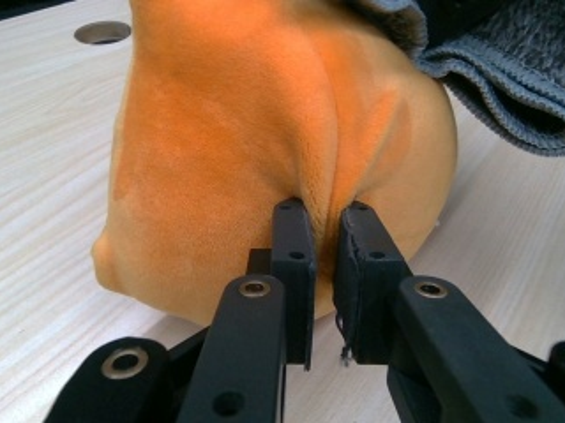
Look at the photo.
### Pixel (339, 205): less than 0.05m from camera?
No

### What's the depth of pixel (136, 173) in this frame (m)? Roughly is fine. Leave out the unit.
0.10

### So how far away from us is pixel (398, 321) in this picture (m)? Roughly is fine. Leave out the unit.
0.07

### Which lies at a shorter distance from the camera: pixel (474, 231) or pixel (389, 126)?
pixel (389, 126)

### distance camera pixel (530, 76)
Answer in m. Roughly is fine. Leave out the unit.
0.11

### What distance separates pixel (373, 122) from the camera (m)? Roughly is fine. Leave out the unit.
0.09

